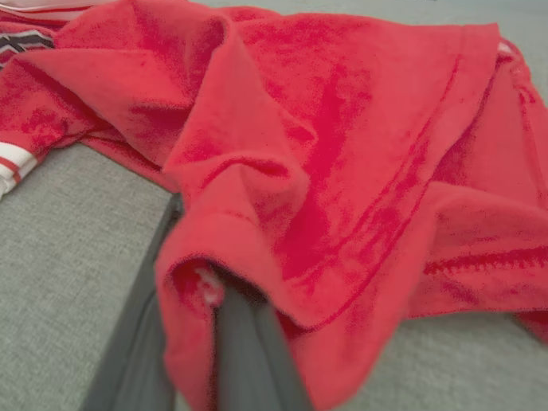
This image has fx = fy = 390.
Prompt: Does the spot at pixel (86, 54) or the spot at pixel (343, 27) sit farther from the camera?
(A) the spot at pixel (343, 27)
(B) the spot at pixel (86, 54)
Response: (A) the spot at pixel (343, 27)

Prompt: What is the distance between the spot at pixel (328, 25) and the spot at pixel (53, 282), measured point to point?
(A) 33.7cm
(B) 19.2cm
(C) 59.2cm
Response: (B) 19.2cm

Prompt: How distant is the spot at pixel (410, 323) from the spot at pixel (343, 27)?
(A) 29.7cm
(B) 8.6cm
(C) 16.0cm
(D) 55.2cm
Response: (C) 16.0cm

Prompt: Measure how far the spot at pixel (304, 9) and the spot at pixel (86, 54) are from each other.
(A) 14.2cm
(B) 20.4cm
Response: (B) 20.4cm

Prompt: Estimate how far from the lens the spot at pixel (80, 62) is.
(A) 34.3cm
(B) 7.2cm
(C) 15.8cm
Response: (C) 15.8cm

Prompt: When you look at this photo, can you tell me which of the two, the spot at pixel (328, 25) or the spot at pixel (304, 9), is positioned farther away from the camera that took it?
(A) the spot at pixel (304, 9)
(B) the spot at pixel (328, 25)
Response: (A) the spot at pixel (304, 9)

